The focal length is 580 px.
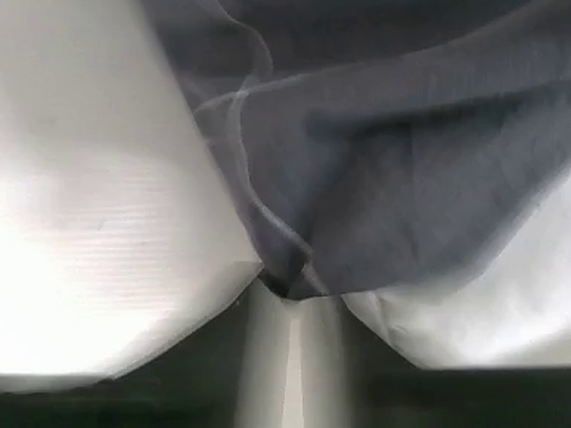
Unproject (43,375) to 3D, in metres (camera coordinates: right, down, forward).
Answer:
(-0.095, 0.064, 0.232)

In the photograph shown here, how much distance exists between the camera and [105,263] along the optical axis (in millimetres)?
243

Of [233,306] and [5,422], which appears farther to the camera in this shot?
[233,306]

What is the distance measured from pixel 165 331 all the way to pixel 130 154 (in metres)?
0.078

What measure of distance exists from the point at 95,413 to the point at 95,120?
0.214 metres

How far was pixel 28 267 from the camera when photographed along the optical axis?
229 millimetres

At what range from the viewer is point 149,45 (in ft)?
0.811

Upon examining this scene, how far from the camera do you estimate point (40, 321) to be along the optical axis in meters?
0.231

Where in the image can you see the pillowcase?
[427, 73]

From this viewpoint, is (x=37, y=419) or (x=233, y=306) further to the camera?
(x=233, y=306)

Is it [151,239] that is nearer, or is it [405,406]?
[405,406]

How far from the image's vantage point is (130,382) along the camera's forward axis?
0.076 m

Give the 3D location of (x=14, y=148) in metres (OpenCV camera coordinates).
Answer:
(-0.104, -0.025, 0.227)

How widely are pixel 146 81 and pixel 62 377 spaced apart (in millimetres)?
126

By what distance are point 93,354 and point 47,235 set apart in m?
0.052

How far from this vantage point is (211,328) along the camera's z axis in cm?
9.9

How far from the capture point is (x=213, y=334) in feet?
0.313

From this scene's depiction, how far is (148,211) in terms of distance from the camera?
0.822ft
